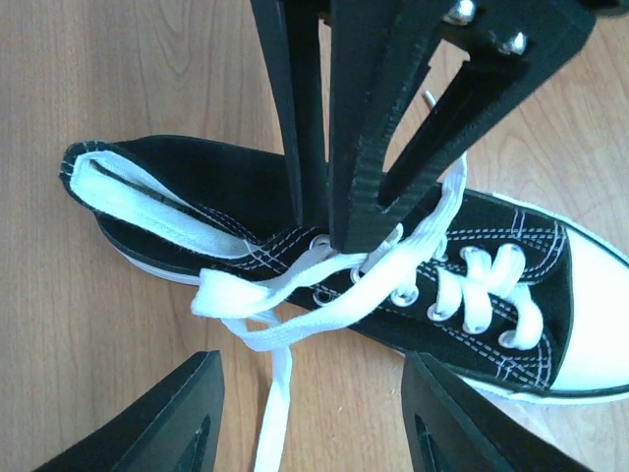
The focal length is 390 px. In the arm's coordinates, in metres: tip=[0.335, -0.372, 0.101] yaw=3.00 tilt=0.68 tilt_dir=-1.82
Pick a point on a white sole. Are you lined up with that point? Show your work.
White sole: pixel (189, 279)
Spot straight below the gripper: (298, 357)
Error right in the image ≈ -0.048 m
Error up in the image ≈ 0.034 m
Image right, in the arm's axes = (cos(yaw), sin(yaw)) = (cos(3.00), sin(3.00)) = (-0.990, 0.141)
Image up, in the arm's axes = (-sin(yaw), cos(yaw)) = (-0.141, -0.990)
Move = error right × image right + error up × image up = -0.048 × (-0.990, 0.141) + 0.034 × (-0.141, -0.990) = (0.043, -0.040) m
Goal = tip + move = (0.335, -0.372) + (0.043, -0.040) = (0.378, -0.412) m
Distance to move = √(0.043² + (-0.040)²) = 0.059 m
Lined up (within 0.02 m)? 0.059 ≥ 0.02, so no
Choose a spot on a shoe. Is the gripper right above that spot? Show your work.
Shoe: pixel (489, 284)
Spot straight below the gripper: (298, 357)
Error right in the image ≈ 0.071 m
Error up in the image ≈ 0.028 m
Image right, in the arm's axes = (cos(yaw), sin(yaw)) = (cos(3.00), sin(3.00)) = (-0.990, 0.141)
Image up, in the arm's axes = (-sin(yaw), cos(yaw)) = (-0.141, -0.990)
Move = error right × image right + error up × image up = 0.071 × (-0.990, 0.141) + 0.028 × (-0.141, -0.990) = (-0.074, -0.018) m
Goal = tip + move = (0.335, -0.372) + (-0.074, -0.018) = (0.261, -0.390) m
Distance to move = √((-0.074)² + (-0.018)²) = 0.076 m
Lined up (within 0.02 m)? 0.076 ≥ 0.02, so no
